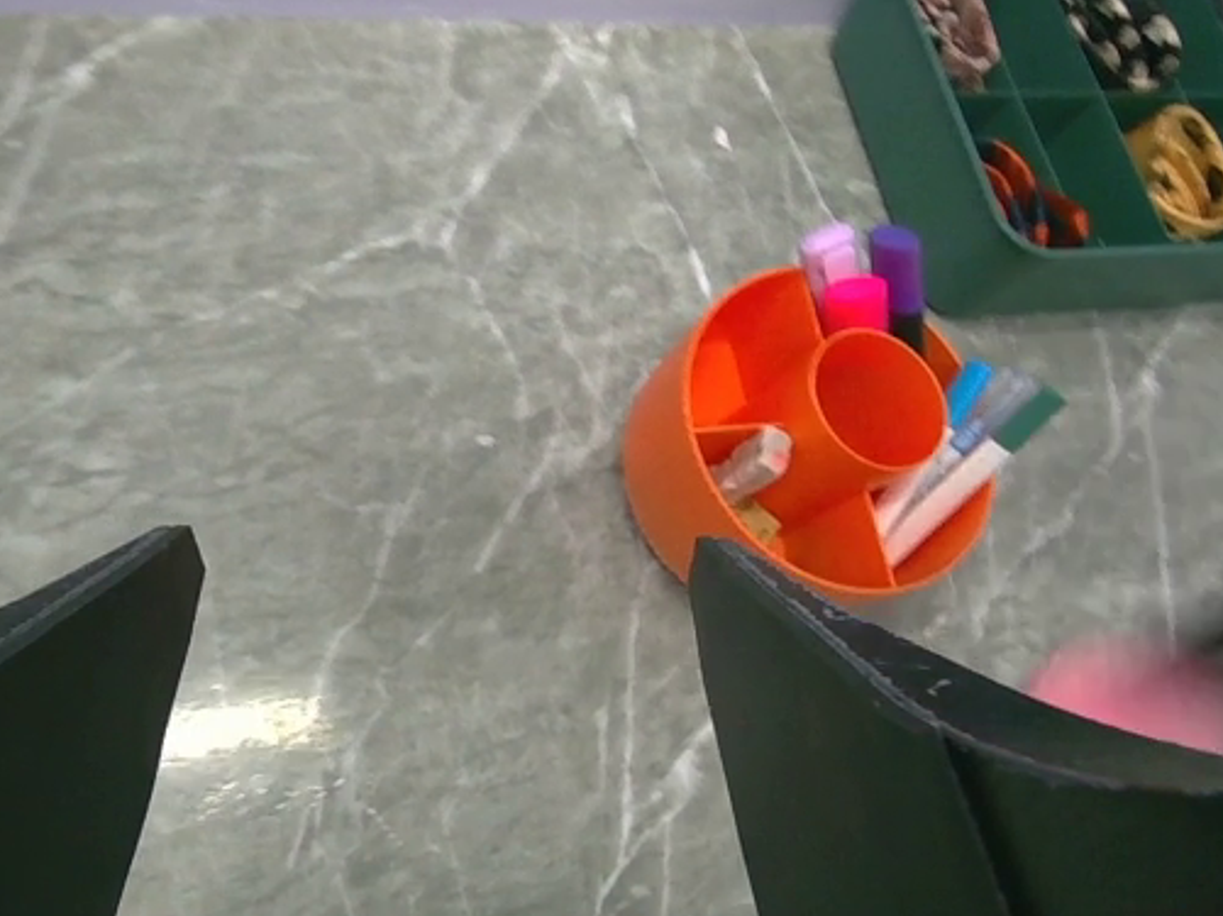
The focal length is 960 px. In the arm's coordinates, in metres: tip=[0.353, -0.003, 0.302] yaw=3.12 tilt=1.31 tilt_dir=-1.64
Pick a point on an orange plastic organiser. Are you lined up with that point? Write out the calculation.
Orange plastic organiser: pixel (860, 404)
Going straight down, the gripper lands at: (348, 755)
Error right in the image: about 0.209 m
Error up in the image: about 0.145 m
Image right, in the arm's axes = (cos(yaw), sin(yaw)) = (cos(3.12), sin(3.12)) = (-1.000, 0.022)
Image up, in the arm's axes = (-sin(yaw), cos(yaw)) = (-0.022, -1.000)
Move = error right * image right + error up * image up = 0.209 * (-1.000, 0.022) + 0.145 * (-0.022, -1.000) = (-0.212, -0.140) m
Target = tip + move = (0.353, -0.003) + (-0.212, -0.140) = (0.141, -0.143) m
Length of the move = sqrt((-0.212)^2 + (-0.140)^2) = 0.254 m
Lined up (within 0.02 m)? 0.254 >= 0.02, so no
